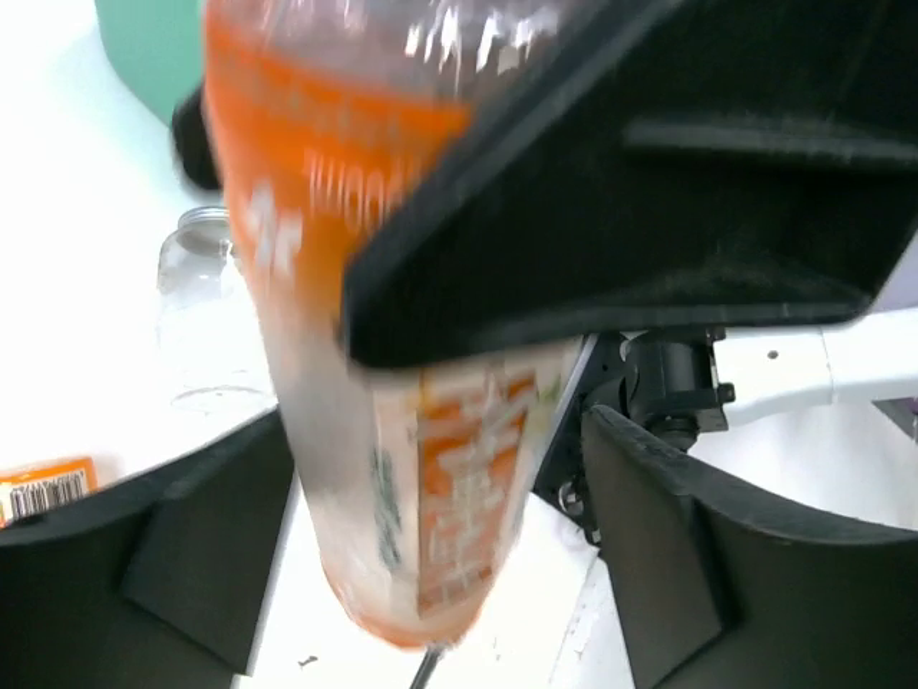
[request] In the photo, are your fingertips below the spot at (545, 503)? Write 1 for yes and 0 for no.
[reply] 0.
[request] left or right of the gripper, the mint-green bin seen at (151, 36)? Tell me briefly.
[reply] Confirmed: left.
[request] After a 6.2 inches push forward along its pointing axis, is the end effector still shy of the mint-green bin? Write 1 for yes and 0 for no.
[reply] 1
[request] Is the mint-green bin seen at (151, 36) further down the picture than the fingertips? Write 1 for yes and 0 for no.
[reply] 0.
